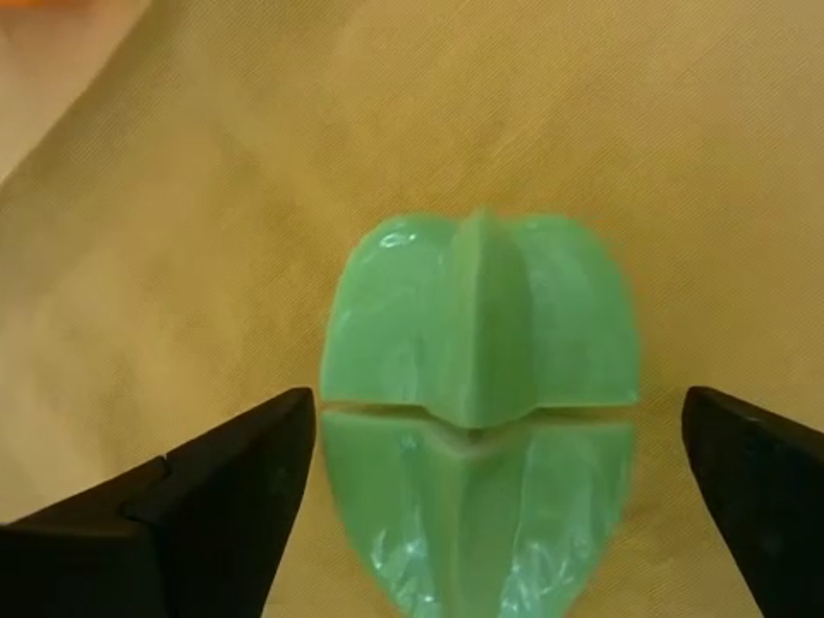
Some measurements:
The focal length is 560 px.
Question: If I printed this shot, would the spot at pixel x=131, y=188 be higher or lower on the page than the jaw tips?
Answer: Higher

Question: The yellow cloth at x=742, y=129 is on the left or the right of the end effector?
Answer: Right

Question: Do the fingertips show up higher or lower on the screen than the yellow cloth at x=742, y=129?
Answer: Lower

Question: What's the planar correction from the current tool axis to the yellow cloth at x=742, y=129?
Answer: 5.1 centimeters right, then 5.3 centimeters up

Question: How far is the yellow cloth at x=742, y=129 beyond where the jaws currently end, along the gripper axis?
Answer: 1.9 centimeters

